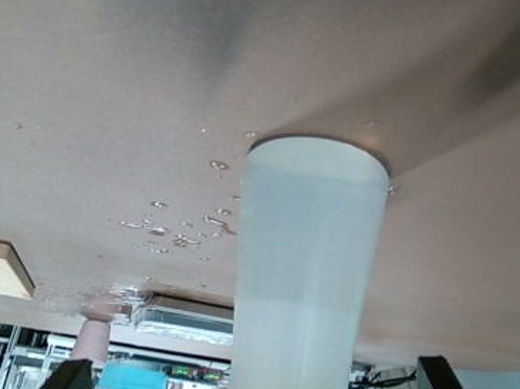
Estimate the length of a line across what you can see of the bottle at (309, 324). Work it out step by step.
Real size ~ 5.2 cm
Endpoints: (235, 316), (357, 330)
Size in the image = sqrt((357 - 235)**2 + (330 - 316)**2) = 123 px
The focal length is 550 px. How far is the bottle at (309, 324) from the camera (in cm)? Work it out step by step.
Depth = focal length * real size / size in the image = 550 * 5.2 / 123 = 23.3 cm
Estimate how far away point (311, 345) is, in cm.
21.7
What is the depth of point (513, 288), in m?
0.453
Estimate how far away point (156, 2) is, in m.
0.174
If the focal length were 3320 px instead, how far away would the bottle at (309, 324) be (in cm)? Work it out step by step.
Depth = focal length * real size / size in the image = 3320 * 5.2 / 123 = 140.4 cm
